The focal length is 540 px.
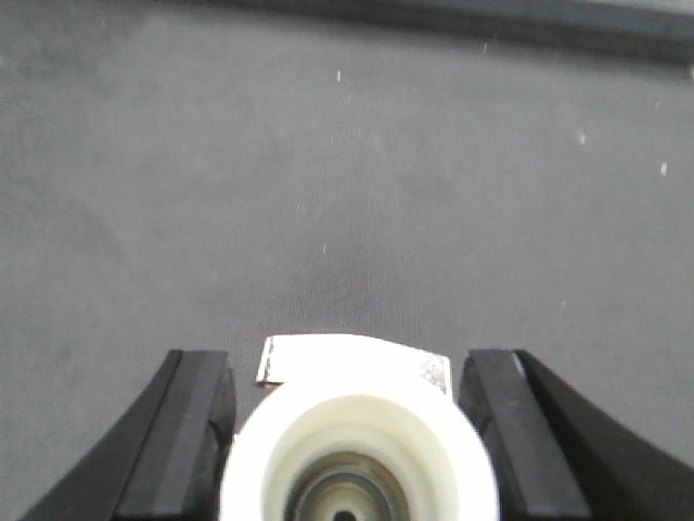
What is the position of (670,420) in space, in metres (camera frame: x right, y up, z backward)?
(0.275, -0.151, -0.461)

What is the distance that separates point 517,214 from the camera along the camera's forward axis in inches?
23.27

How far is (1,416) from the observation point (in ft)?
1.361

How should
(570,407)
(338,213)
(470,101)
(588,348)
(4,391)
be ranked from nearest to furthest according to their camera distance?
1. (570,407)
2. (4,391)
3. (588,348)
4. (338,213)
5. (470,101)

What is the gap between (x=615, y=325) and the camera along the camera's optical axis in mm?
513

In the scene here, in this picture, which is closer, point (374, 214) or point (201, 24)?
point (374, 214)

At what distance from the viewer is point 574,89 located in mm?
740

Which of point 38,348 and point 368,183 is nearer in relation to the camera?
point 38,348

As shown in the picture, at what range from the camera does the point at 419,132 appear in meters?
0.657

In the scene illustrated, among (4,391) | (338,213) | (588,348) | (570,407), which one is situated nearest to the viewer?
(570,407)

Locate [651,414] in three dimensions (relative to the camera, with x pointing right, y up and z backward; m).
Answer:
(0.259, -0.146, -0.463)

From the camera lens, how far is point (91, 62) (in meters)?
0.675

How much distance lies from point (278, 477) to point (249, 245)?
44.8 centimetres

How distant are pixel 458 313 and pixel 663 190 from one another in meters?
0.321

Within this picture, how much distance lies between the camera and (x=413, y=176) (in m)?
0.612

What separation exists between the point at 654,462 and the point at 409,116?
24.77 inches

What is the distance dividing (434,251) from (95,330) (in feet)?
1.062

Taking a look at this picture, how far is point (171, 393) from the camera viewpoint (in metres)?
0.095

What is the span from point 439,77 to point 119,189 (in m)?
0.430

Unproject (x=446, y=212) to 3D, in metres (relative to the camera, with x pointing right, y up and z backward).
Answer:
(0.107, 0.033, -0.583)

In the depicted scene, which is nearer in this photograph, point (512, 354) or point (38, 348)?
point (512, 354)

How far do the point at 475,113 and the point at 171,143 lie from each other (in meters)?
0.374

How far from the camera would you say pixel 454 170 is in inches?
24.54
